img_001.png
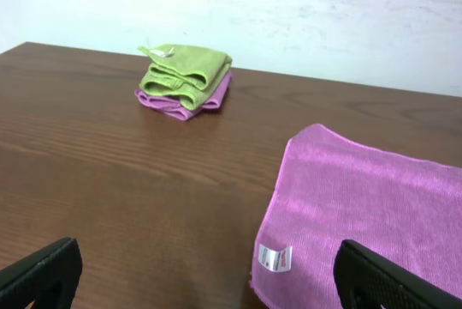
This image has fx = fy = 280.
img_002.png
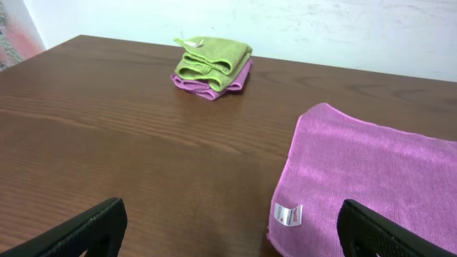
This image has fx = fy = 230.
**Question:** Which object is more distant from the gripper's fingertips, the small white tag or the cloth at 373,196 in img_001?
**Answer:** the cloth

